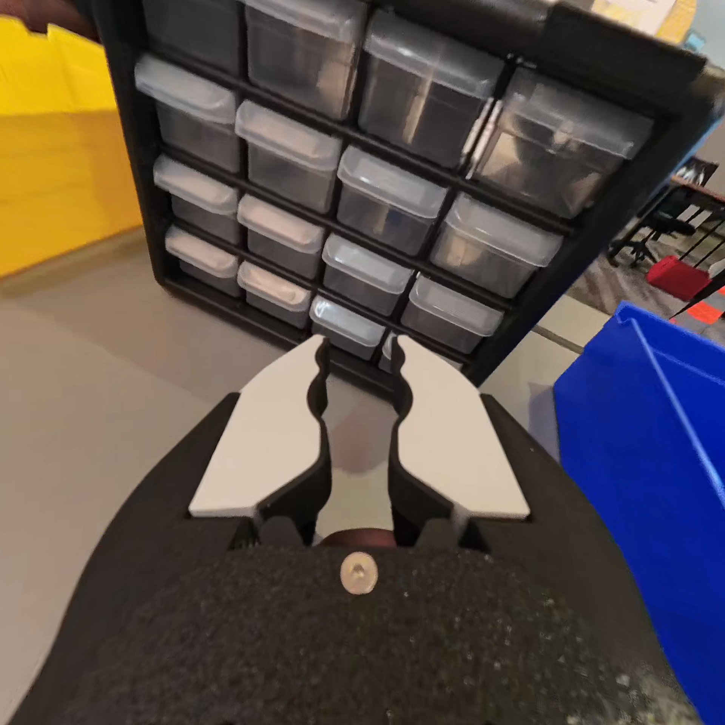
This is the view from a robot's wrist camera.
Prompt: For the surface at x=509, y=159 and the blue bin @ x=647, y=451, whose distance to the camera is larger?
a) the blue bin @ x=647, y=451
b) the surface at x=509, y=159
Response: a

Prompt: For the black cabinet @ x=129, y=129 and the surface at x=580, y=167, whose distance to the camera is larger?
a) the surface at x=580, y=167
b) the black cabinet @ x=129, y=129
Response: b

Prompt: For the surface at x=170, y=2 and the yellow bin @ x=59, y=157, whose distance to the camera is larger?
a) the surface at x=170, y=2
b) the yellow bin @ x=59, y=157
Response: b

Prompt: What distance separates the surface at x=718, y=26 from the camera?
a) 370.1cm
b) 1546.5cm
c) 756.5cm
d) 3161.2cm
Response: a

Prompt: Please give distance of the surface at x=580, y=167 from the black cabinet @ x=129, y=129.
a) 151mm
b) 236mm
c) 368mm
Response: b

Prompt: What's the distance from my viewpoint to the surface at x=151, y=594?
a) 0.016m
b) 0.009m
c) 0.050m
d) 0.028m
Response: c

